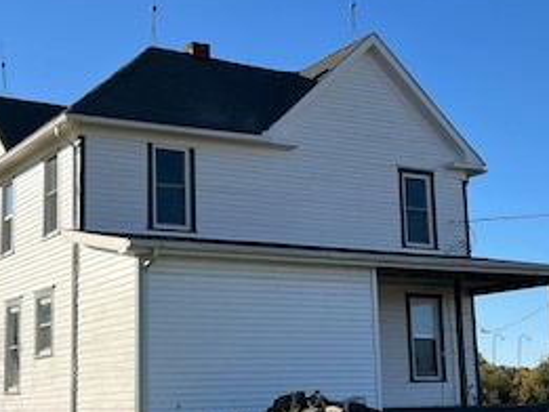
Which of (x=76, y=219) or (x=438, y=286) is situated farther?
(x=438, y=286)

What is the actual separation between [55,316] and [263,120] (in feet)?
18.7

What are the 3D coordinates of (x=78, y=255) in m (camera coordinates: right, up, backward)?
(-3.46, -0.87, -16.26)

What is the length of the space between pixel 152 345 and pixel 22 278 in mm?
6007

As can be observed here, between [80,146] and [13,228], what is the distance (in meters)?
4.14

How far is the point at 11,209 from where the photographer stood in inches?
792

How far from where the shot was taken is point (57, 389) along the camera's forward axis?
16.9 m

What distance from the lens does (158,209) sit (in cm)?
1724

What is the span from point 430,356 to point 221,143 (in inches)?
242

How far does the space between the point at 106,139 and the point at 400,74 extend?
690cm

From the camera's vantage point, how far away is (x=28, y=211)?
18.9 metres

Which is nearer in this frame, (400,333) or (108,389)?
(108,389)

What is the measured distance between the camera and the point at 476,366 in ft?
64.6

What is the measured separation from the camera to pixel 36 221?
18.4 meters

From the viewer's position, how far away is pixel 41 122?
21.3 metres

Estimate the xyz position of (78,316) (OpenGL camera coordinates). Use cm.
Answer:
(-345, -195, -1619)

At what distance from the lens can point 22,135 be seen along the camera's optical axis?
2041 cm

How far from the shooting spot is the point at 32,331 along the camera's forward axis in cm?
1820

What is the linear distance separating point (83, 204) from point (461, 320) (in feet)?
27.2

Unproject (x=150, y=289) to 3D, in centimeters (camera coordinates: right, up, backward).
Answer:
(-191, -127, -1412)
